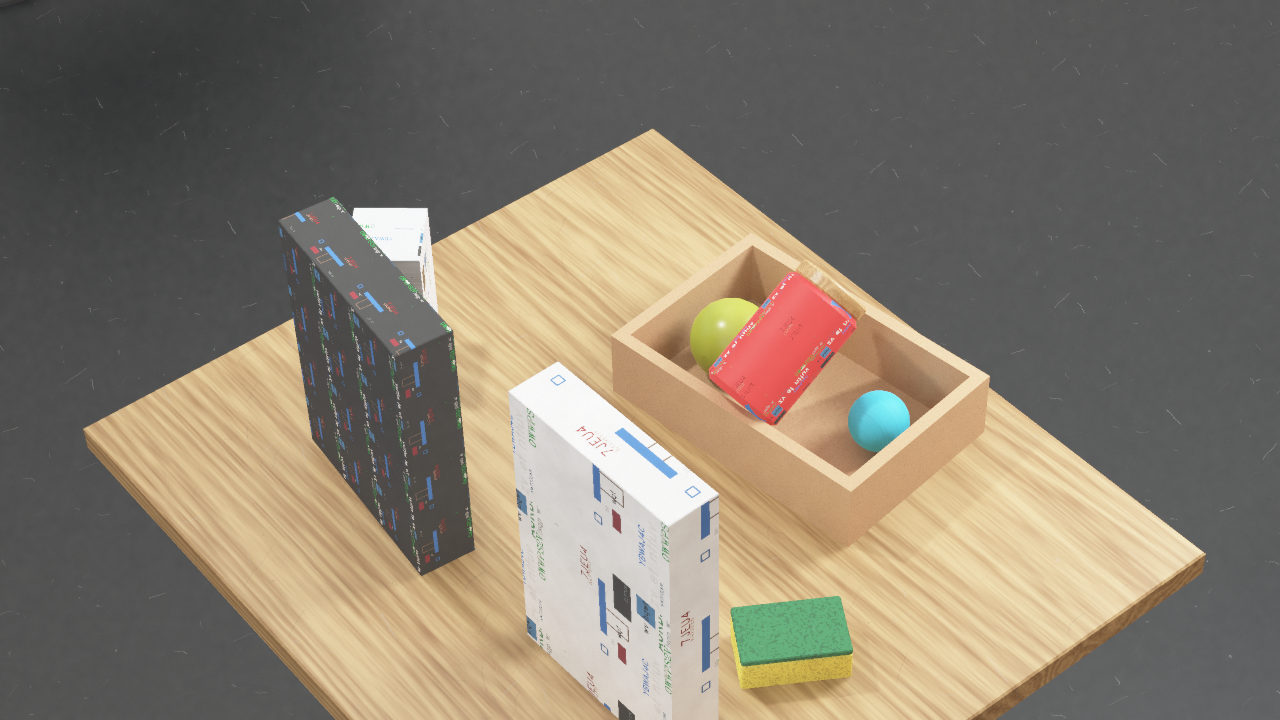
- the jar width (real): 0.08 meters.
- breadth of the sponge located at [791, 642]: 0.07 meters.
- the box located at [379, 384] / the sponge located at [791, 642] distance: 0.42 meters.
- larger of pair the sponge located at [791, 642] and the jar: The jar.
